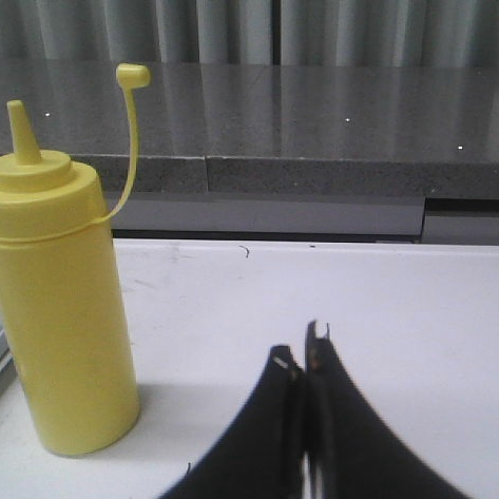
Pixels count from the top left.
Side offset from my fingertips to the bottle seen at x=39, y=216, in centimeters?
Close to 12.1 centimeters left.
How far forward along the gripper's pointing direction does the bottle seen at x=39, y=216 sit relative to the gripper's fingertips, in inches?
Around 5.2 inches forward.
